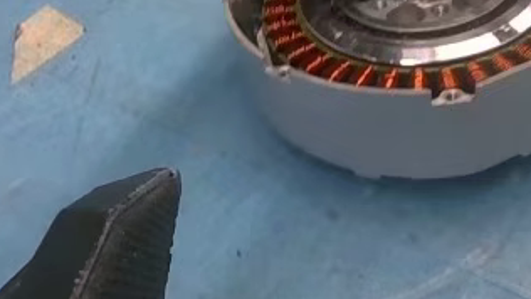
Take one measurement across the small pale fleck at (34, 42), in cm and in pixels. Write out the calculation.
True size ≈ 2.3 cm
Endpoints: (12, 59), (70, 16)
Size in the image = sqrt((70 - 12)^2 + (59 - 16)^2) = 72 px
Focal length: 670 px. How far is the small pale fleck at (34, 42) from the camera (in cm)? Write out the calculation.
Distance = focal length * true size / size in the image = 670 * 2.3 / 72 = 21.4 cm
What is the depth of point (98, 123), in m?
0.174
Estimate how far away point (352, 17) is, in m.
0.149
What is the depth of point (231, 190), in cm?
15.3
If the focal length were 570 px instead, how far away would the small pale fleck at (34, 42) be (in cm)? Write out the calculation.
Distance = focal length * true size / size in the image = 570 * 2.3 / 72 = 18.2 cm
